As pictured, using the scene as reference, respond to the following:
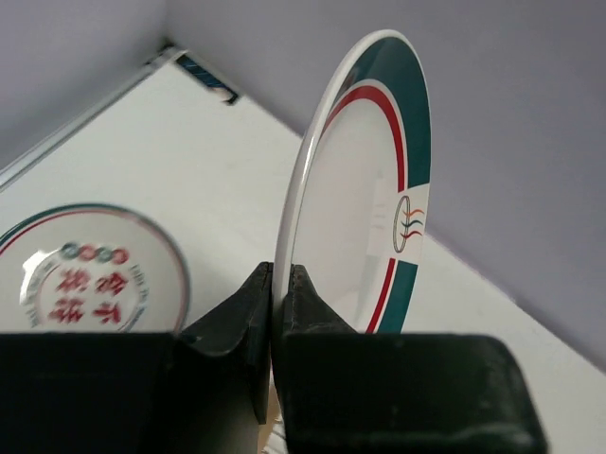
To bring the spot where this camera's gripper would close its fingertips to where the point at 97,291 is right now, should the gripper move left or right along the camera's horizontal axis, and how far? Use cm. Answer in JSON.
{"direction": "left", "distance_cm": 20.5}

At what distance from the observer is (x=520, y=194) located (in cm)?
52.7

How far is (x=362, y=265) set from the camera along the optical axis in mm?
234

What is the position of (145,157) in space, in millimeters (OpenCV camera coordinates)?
(-198, -96, 486)

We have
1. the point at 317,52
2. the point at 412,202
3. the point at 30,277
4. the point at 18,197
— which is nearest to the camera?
the point at 412,202

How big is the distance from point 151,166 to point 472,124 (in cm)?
42.6

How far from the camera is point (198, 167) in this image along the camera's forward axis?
513 millimetres

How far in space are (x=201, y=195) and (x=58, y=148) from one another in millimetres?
178

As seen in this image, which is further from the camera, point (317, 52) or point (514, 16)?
point (317, 52)

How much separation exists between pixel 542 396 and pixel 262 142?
624 millimetres

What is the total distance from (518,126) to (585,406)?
533mm

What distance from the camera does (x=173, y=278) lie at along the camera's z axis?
423 mm

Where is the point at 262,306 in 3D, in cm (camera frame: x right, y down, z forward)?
(-0.9, 2.0, 9.8)

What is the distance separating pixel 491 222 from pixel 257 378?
1.954 ft

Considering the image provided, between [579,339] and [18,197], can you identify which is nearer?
[18,197]

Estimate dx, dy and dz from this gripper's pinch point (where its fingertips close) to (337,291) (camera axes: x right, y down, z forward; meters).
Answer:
(0.030, 0.019, 0.067)

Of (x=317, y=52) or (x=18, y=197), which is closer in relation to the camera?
(x=18, y=197)

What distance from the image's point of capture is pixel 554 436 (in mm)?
594

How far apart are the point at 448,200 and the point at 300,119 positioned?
271 mm

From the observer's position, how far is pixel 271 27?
512 millimetres

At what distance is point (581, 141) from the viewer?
0.441 metres

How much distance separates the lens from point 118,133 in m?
0.484

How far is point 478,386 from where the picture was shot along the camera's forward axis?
3.1 centimetres

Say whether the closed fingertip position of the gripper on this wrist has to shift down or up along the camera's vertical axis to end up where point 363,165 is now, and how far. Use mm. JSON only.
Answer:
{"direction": "up", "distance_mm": 52}

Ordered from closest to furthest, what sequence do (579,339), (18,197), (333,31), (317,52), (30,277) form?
(30,277) < (18,197) < (333,31) < (317,52) < (579,339)

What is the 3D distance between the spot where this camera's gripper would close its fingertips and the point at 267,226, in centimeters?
37.5

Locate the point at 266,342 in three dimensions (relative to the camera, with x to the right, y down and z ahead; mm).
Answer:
(-8, 30, 99)
